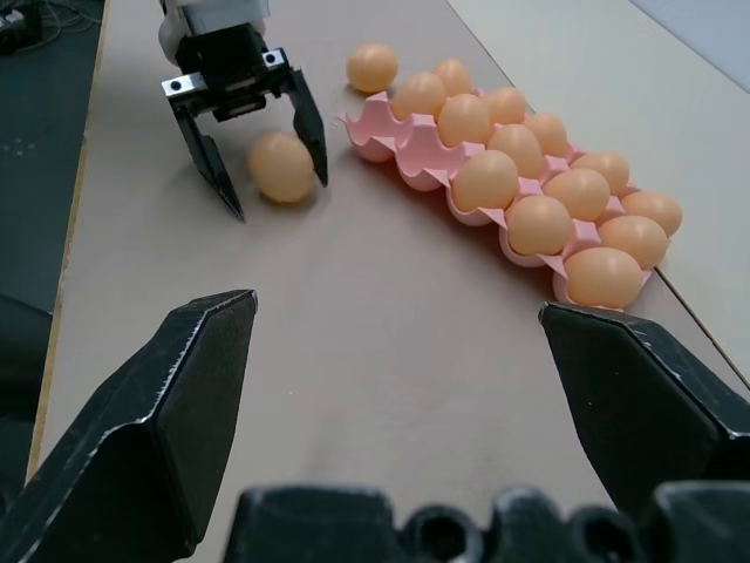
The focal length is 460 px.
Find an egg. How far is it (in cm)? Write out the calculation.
Pixel: (605, 276)
Opposite edges: (567, 277), (641, 277)
Size in the image = 641 - 567 = 74 px
Actual size ≈ 4.0 cm
Distance from the camera = focal length · actual size / size in the image = 460 · 4.0 / 74 = 24.9 cm
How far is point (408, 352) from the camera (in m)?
0.248
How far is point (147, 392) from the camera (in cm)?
6.0
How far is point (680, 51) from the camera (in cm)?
57.8
